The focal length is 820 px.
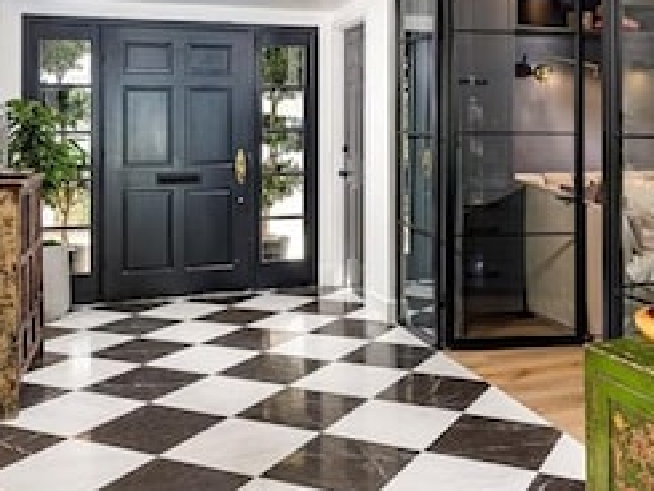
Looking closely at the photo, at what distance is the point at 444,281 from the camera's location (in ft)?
14.7

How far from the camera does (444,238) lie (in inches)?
176

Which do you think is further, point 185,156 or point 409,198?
point 185,156

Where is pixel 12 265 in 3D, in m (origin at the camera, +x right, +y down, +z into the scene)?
(-1.28, 0.06, 3.43)

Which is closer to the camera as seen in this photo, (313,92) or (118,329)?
(118,329)

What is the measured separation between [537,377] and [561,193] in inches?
41.4

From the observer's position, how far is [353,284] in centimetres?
624

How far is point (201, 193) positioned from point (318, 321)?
1410 millimetres

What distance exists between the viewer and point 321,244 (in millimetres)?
6276

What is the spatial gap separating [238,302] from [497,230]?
2037 mm

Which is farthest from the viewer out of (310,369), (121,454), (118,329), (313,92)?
(313,92)

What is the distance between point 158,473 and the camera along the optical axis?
3.00m

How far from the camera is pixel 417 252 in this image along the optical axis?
4.81 m

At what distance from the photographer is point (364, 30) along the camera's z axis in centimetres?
545

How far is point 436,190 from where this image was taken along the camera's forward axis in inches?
174

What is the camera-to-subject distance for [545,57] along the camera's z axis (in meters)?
4.41

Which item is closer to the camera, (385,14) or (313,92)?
(385,14)

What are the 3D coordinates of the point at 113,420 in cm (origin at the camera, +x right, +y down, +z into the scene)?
(-87, 69, 352)

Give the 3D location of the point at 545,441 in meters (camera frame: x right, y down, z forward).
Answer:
(0.84, 0.73, 3.24)

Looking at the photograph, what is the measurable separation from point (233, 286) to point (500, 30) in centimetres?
284

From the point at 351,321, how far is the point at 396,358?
855mm

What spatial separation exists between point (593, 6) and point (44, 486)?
11.6 feet

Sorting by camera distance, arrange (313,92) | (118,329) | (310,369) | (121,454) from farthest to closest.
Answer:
1. (313,92)
2. (118,329)
3. (310,369)
4. (121,454)
